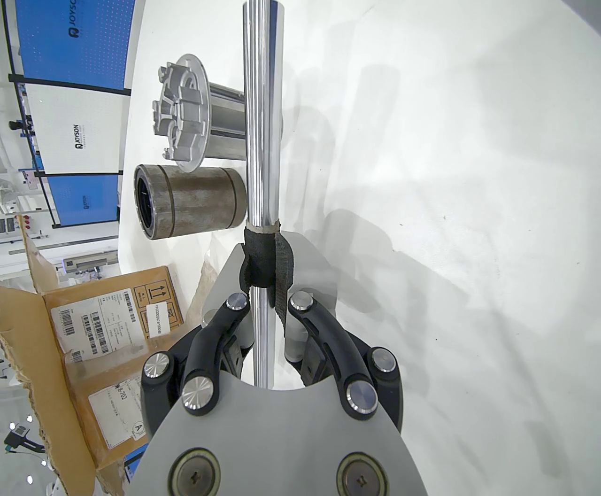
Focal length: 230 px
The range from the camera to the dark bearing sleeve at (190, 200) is 0.149 m.
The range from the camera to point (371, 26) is 0.091 m.
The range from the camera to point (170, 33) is 0.224 m.
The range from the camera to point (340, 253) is 0.126 m.
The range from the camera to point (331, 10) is 0.102 m.
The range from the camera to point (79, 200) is 3.451 m.
